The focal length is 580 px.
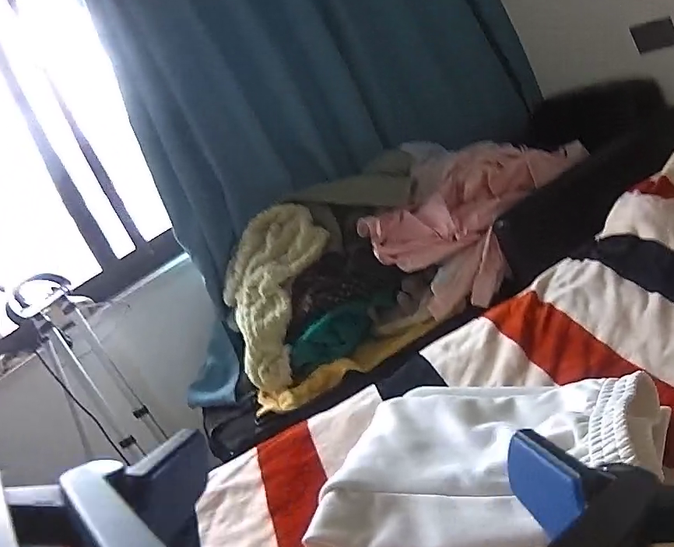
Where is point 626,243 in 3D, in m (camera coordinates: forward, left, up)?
(0.830, -0.451, 0.053)

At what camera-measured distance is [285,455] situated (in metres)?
0.839

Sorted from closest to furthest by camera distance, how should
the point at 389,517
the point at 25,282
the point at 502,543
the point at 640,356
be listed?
1. the point at 502,543
2. the point at 389,517
3. the point at 640,356
4. the point at 25,282

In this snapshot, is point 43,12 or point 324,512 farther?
point 43,12

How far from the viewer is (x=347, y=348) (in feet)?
5.021

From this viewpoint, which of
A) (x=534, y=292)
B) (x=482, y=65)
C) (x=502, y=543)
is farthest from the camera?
(x=482, y=65)

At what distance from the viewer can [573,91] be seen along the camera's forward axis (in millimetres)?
1827

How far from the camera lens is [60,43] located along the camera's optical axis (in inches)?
72.81

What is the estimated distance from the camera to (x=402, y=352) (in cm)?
144.8

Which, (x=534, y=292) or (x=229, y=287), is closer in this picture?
(x=534, y=292)

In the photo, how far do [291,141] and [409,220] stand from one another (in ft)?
1.834

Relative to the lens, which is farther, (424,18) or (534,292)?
(424,18)

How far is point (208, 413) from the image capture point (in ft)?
5.738

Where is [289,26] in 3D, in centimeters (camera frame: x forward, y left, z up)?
(185.5, 16.5, 84.4)

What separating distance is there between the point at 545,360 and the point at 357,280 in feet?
2.864

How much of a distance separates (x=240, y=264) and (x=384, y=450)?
1240 mm

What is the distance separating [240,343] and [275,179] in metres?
0.545

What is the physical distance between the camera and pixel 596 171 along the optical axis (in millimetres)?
1332

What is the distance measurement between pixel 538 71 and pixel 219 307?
1.433m

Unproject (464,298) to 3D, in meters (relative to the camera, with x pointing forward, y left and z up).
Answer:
(1.441, -0.320, -0.061)

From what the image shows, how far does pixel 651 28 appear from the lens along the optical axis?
137.5 centimetres

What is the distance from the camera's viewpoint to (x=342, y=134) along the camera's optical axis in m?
1.938

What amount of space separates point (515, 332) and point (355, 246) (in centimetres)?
87.5
